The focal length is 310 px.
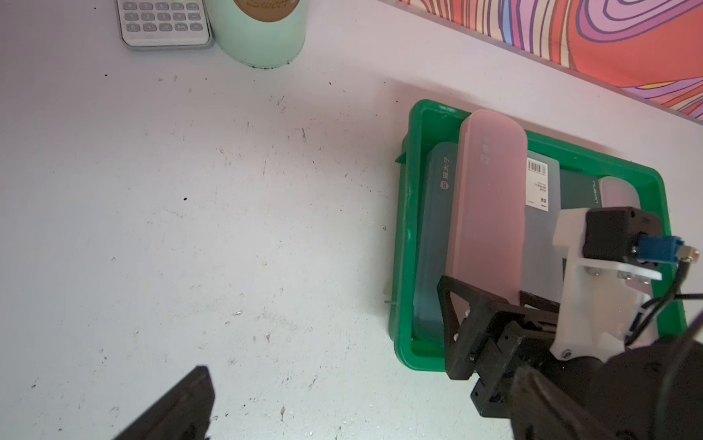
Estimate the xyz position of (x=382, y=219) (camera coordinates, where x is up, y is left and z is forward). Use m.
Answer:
(0.001, -0.035, 0.347)

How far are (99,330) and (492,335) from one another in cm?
30.9

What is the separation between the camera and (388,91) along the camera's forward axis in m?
0.38

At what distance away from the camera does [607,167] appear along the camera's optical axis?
0.39 metres

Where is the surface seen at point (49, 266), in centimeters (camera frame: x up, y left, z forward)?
(-3.5, 24.7, 26.2)

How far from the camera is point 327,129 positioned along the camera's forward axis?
1.152 ft

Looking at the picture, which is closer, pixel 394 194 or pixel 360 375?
pixel 360 375

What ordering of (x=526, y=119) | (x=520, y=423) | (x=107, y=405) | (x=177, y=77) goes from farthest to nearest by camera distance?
1. (x=526, y=119)
2. (x=177, y=77)
3. (x=107, y=405)
4. (x=520, y=423)

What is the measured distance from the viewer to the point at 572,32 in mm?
457

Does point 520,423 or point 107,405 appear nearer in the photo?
point 520,423

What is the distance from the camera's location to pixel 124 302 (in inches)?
10.65

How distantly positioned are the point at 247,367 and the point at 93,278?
147mm

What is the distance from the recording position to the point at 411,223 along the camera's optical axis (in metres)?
0.29

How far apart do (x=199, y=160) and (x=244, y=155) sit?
4.2 cm

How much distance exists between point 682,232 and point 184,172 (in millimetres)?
722

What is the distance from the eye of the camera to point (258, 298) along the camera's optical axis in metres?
0.30

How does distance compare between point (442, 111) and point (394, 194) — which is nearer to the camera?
point (442, 111)

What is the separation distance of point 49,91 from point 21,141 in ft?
0.16

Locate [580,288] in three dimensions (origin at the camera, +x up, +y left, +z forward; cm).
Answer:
(-4.1, -14.9, 19.7)

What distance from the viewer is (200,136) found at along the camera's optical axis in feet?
1.03

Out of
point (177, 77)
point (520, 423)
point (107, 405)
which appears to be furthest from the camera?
point (177, 77)

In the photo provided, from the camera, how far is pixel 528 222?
0.34 meters

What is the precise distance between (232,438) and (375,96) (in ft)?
1.18
